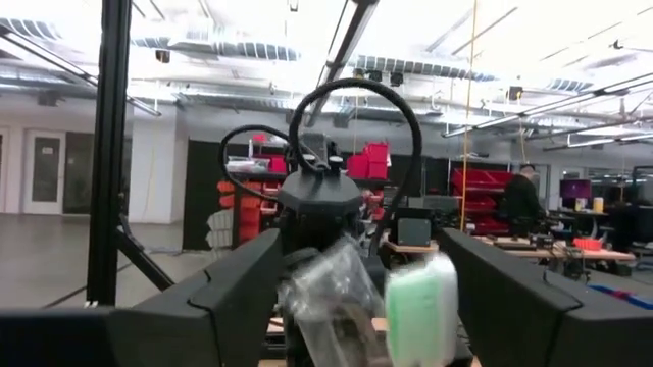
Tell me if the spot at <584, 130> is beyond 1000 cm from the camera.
no
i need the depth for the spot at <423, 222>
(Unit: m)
2.277 m
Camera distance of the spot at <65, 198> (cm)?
435.2 cm
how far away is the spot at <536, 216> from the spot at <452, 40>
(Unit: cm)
208.0 cm
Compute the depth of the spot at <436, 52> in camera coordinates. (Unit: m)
3.805 m
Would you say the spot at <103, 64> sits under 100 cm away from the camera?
yes
